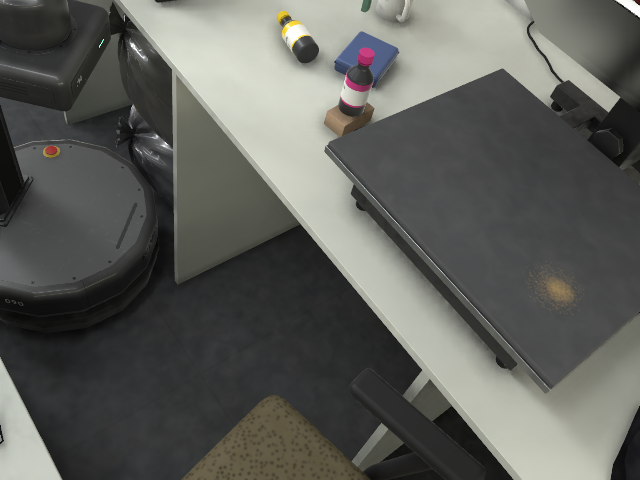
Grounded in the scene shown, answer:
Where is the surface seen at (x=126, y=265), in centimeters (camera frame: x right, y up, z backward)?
(-52.4, -6.9, -165.4)

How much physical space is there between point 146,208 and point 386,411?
105.8 centimetres

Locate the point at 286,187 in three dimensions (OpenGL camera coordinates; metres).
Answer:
(-0.060, 0.095, -1.100)

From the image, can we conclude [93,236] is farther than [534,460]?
Yes

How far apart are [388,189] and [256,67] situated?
0.479 metres

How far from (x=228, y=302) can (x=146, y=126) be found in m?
0.600

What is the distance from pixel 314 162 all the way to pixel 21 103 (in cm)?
157.5

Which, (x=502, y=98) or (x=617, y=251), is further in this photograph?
(x=502, y=98)

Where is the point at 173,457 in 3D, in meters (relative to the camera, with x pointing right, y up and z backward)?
(-0.388, -0.576, -1.619)

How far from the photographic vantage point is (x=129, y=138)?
1.951 m

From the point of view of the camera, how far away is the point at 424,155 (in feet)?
3.387

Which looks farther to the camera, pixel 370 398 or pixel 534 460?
pixel 370 398

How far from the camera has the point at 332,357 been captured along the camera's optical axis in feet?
6.146

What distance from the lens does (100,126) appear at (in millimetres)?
2242

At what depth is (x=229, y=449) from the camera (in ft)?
3.643

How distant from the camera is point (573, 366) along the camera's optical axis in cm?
84.3

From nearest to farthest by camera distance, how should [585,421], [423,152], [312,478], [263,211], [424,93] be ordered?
[585,421]
[423,152]
[312,478]
[424,93]
[263,211]

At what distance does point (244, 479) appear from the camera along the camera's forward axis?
1.084 meters

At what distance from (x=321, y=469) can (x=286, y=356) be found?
0.739 metres

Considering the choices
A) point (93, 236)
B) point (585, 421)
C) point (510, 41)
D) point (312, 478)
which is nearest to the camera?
point (585, 421)

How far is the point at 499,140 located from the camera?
3.578 feet

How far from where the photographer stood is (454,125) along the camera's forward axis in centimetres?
109.2

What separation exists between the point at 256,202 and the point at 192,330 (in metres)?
0.431
